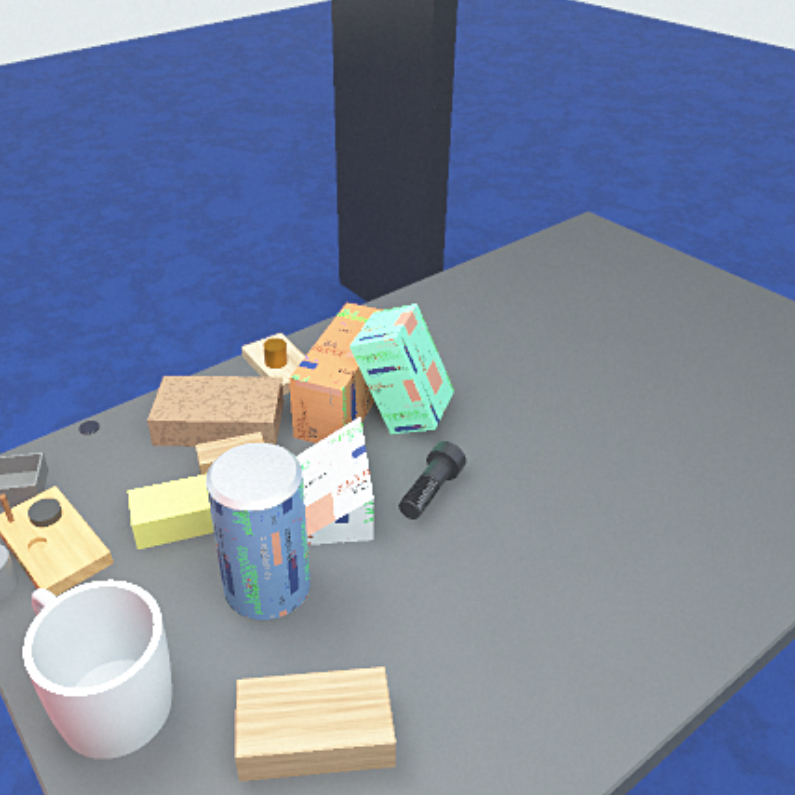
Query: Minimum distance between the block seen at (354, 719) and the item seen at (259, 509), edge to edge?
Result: 6 cm
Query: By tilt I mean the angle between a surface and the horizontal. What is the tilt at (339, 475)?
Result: 35 deg
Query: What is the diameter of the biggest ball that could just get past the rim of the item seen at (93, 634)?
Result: 7 cm
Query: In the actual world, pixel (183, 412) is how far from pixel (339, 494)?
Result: 18 cm
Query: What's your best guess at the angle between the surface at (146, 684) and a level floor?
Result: 89 deg
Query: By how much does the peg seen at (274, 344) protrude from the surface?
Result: 2 cm
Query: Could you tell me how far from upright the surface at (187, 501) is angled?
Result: 89 deg
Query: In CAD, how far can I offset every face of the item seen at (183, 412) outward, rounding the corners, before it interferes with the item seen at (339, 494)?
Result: 2 cm
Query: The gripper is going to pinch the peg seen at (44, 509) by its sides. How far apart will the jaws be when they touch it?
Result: 3 cm
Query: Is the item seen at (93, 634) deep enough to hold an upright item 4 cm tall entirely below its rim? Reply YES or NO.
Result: YES
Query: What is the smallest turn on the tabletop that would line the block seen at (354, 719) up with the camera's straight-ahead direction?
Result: 81 deg
